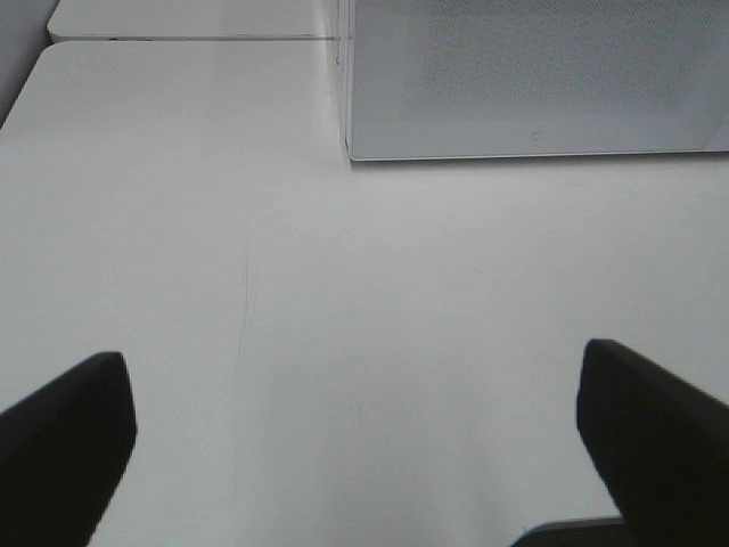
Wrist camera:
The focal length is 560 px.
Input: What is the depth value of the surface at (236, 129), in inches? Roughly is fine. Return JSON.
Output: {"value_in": 24}
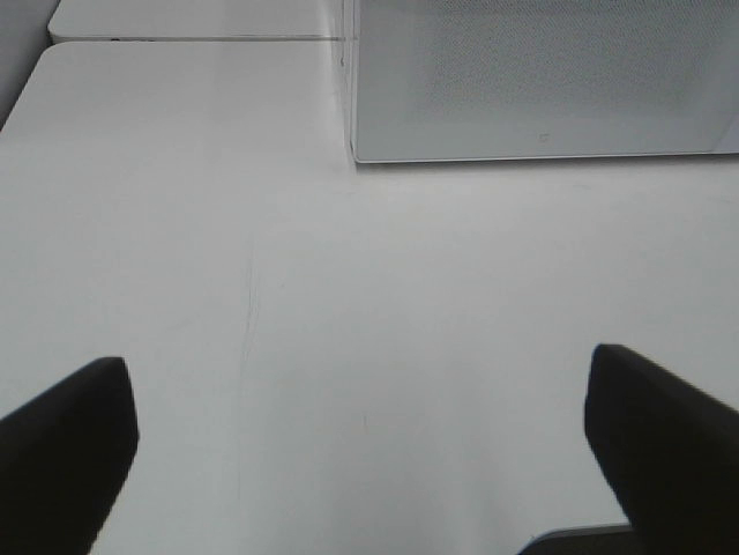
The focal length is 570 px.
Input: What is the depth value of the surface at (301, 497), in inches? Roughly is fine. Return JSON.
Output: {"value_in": 14}
